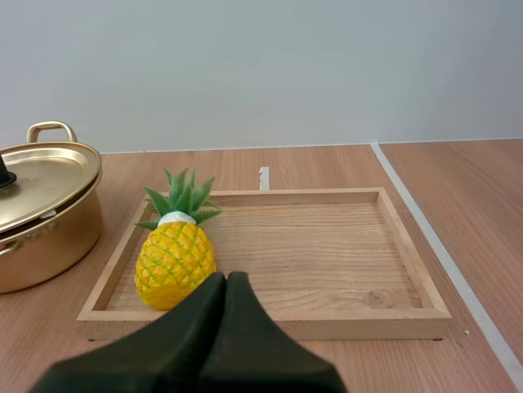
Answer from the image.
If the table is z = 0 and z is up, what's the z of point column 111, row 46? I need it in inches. Roughly 6.0 inches.
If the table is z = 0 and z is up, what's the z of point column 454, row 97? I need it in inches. Roughly 2.6 inches.
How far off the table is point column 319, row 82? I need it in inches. Roughly 3.7 inches.
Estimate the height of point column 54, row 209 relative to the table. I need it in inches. Roughly 2.8 inches.
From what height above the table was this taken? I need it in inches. Roughly 8.4 inches.
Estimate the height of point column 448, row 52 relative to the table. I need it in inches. Roughly 5.0 inches.
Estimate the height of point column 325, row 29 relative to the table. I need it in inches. Roughly 6.2 inches.
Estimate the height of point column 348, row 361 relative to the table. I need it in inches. Roughly 0.0 inches.
